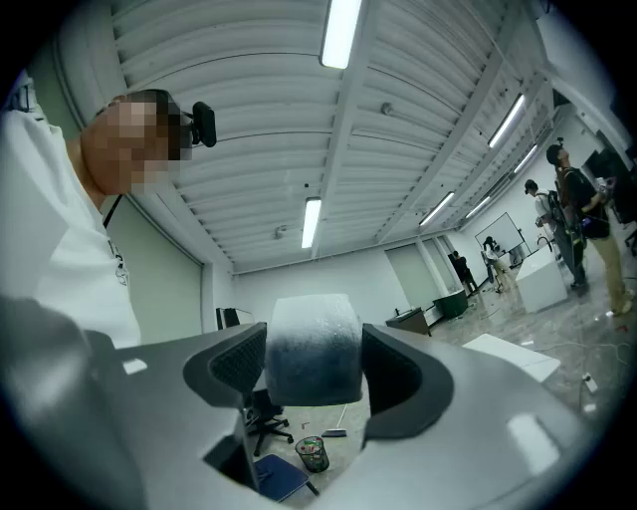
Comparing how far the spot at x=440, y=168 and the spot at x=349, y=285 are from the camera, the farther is the spot at x=349, y=285.
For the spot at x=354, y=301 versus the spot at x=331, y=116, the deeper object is the spot at x=354, y=301.
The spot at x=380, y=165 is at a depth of 206 cm.
